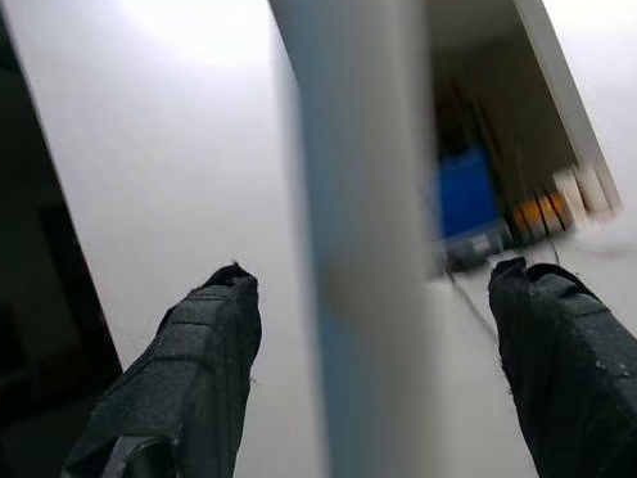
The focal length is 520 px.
estimated depth of point column 534, row 306:
84 mm.
depth to point column 525, row 280:
92 mm.
point column 199, row 296 observed depth:
88 mm.
point column 560, row 400 range from camera:
74 mm.
point column 507, row 310 camera depth:
92 mm.
point column 527, row 350 depth:
85 mm.
point column 525, row 413 depth estimate:
86 mm.
